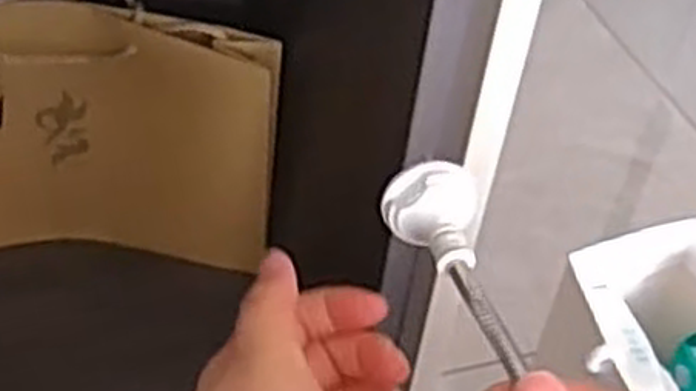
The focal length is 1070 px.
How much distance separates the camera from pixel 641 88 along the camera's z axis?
123.2 centimetres

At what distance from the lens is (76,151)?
783 millimetres

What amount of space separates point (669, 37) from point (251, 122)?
2.492 ft

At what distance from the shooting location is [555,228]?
104.0 centimetres

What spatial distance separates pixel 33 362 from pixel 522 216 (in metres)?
0.47

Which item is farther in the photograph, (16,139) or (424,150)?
(16,139)

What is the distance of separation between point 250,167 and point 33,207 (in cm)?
19.1

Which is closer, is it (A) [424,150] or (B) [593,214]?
(A) [424,150]

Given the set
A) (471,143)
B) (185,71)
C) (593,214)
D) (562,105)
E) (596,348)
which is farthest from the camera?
(562,105)

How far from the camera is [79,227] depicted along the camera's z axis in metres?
0.83

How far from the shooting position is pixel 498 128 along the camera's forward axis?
50.4 cm

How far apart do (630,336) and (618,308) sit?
0.03 meters

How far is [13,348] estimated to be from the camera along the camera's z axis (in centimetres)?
86.9

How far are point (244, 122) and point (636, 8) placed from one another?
2.584 feet

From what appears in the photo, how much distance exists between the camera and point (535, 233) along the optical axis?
1.04 m

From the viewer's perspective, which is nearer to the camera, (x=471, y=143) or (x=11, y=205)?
(x=471, y=143)

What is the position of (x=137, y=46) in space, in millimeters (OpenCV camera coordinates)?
(-138, -98, 694)

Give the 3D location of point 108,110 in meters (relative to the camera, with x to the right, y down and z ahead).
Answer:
(-0.169, -0.060, 0.745)

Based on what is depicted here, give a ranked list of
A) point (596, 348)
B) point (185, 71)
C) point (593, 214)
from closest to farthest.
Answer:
point (596, 348)
point (185, 71)
point (593, 214)

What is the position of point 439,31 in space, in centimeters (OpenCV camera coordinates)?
(3.9, -7.2, 47.5)

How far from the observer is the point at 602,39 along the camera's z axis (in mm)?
1271

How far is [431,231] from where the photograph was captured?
1.210ft

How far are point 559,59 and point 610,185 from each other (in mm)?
215
